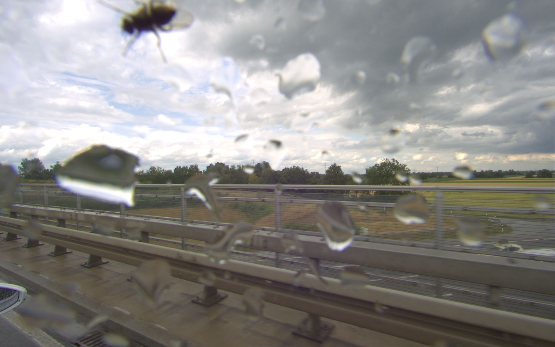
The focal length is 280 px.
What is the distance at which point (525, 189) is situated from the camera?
256cm

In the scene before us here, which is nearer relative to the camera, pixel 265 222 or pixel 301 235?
pixel 301 235

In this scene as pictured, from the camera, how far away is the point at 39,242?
617 centimetres

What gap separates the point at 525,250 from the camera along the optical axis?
2896 cm

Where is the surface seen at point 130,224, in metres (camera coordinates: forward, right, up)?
(4.02, -2.08, -0.62)

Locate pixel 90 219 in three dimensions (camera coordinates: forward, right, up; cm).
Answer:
(462, -305, -63)

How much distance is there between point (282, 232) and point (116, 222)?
36.4 meters

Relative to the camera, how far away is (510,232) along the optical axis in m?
42.9

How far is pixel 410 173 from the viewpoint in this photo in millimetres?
76746

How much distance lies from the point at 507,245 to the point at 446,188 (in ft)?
115

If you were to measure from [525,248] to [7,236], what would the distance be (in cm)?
3927

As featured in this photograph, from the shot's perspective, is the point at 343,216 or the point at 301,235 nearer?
the point at 301,235

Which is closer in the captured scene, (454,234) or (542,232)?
(542,232)

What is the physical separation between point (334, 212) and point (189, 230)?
3743cm

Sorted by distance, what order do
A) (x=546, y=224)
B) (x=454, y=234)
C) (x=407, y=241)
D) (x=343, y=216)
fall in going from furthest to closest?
(x=343, y=216)
(x=454, y=234)
(x=407, y=241)
(x=546, y=224)

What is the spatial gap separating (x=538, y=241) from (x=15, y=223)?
50960mm

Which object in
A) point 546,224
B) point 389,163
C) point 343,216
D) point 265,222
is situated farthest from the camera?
point 389,163

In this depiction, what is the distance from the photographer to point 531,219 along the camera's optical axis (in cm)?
254

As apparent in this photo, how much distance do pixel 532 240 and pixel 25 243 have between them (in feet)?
163

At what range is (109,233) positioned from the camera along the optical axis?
256 inches

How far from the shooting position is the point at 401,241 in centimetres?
3856

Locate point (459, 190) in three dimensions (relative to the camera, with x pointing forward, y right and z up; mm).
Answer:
(2835, 1811, -110)

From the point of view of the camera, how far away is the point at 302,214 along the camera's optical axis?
230 ft
